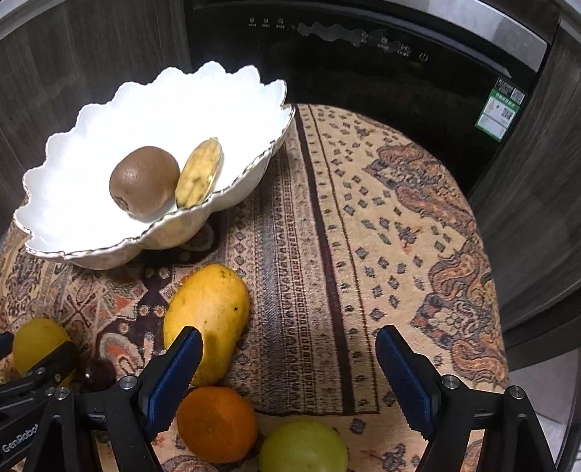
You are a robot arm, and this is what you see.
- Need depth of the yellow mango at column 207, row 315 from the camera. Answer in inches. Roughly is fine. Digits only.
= 5
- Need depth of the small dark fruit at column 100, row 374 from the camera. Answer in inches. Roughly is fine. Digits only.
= 5
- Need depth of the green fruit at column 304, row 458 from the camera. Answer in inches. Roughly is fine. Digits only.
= 3
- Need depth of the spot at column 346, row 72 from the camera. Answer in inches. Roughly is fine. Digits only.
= 13
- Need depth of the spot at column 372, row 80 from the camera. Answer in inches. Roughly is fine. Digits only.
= 12
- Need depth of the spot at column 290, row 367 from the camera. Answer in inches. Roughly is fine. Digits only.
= 6
